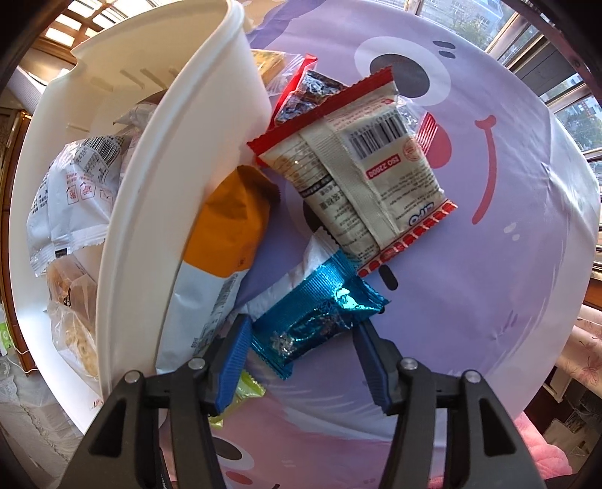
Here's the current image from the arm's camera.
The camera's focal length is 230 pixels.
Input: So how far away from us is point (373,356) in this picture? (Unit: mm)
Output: 82
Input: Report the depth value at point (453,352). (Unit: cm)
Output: 10.3
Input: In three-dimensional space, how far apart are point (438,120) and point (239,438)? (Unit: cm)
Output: 24.9
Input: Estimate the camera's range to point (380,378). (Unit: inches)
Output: 2.8
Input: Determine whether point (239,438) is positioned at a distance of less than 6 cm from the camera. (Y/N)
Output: N
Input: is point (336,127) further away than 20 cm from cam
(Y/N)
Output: N
